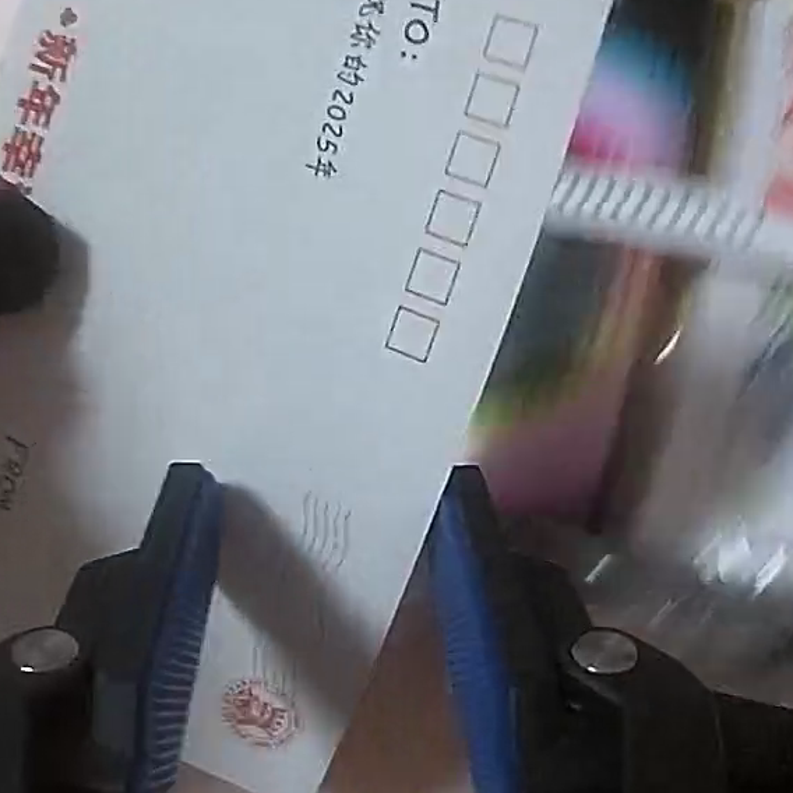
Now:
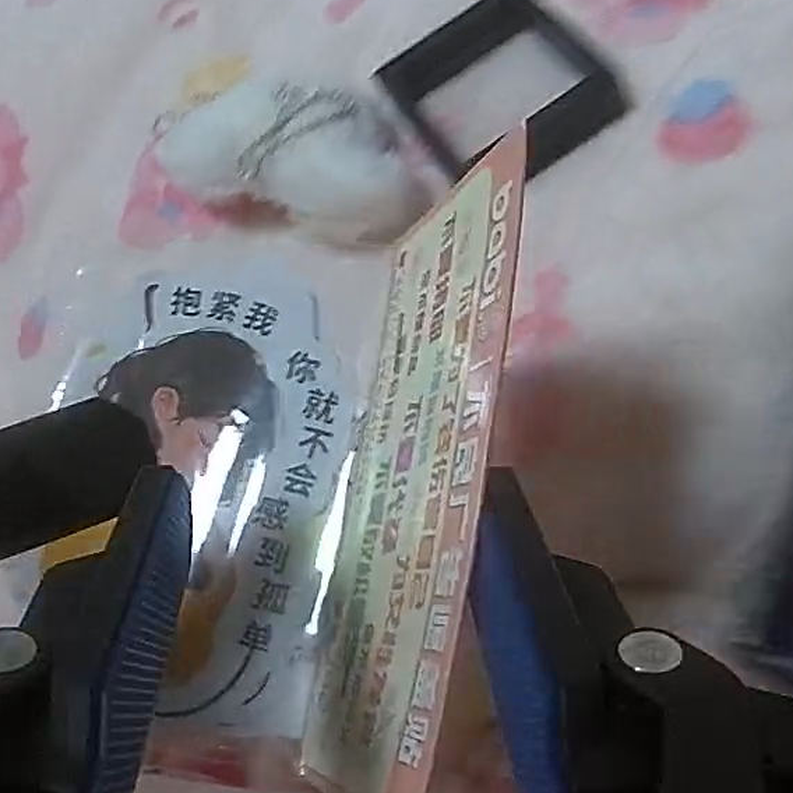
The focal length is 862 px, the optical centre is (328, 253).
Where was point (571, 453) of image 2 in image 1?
hidden
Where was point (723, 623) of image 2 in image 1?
hidden
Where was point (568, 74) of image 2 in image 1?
hidden
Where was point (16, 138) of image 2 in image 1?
out of view
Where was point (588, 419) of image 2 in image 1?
hidden
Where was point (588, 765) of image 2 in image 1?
on the gripper
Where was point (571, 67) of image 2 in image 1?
hidden
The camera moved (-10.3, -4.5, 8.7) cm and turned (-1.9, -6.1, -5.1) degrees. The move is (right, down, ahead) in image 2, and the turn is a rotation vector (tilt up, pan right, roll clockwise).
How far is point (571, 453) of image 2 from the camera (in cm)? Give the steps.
Same point in image 1: hidden, so can't triangulate
Depth: about 19.8 cm
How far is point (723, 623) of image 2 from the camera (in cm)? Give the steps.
Same point in image 1: hidden, so can't triangulate
Depth: about 17.3 cm
